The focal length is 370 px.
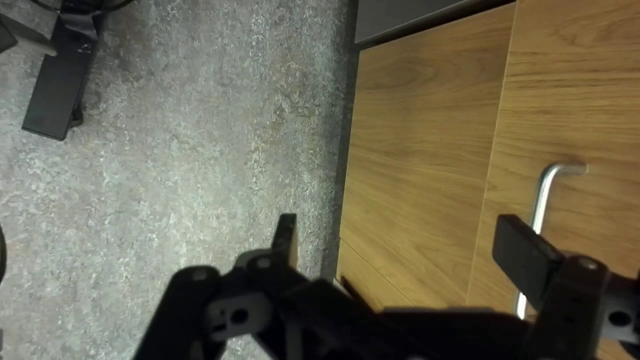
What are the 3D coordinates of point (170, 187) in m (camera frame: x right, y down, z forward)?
(-0.359, 0.017, 0.876)

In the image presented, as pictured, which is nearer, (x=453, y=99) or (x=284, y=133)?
(x=453, y=99)

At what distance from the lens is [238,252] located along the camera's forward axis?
0.960 meters

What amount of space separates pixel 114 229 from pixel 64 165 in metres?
0.175

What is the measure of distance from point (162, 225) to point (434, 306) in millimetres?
652

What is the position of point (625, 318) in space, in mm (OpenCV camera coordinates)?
(93, 42, 112)

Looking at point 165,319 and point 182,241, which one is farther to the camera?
point 182,241

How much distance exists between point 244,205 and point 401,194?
0.444 m

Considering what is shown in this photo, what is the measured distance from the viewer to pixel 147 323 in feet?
3.026

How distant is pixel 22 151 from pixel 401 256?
2.624 feet

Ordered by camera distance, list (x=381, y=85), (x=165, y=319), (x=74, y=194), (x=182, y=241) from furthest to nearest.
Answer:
1. (x=182, y=241)
2. (x=74, y=194)
3. (x=381, y=85)
4. (x=165, y=319)

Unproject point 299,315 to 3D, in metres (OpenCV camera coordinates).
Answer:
(-0.005, 0.033, 0.091)

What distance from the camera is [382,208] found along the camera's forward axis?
0.719m

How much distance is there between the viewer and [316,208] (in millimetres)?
1006

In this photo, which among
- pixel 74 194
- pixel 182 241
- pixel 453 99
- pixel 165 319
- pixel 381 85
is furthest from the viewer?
pixel 182 241

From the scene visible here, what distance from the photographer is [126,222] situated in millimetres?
860

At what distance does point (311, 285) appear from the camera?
97 millimetres

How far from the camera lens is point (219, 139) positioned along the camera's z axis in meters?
0.890

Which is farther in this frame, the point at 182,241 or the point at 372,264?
the point at 182,241

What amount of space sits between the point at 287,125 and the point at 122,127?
375 millimetres

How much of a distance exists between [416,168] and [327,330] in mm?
562

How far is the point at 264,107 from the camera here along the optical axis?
0.910m

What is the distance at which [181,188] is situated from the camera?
0.883 m
